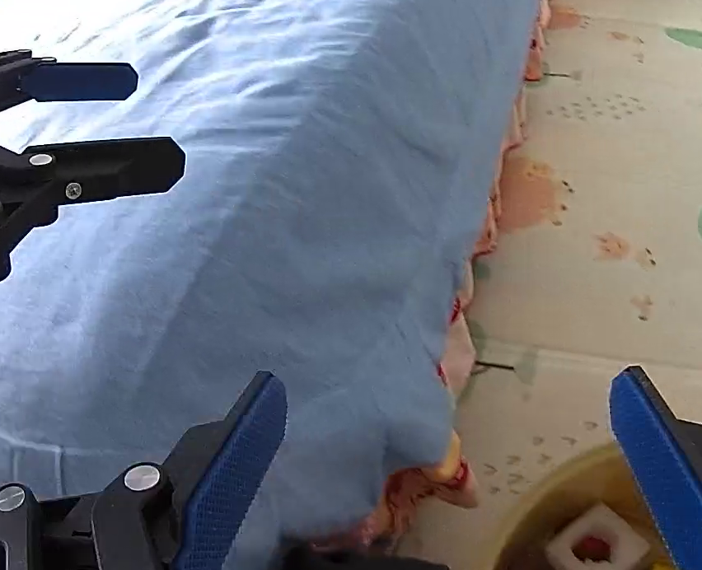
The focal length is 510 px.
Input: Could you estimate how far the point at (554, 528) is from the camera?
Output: about 50.6 centimetres
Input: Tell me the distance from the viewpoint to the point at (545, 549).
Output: about 47.7 centimetres
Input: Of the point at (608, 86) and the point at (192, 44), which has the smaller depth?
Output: the point at (192, 44)
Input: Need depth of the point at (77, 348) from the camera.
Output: about 18.6 centimetres
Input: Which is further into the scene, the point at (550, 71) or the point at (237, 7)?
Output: the point at (550, 71)
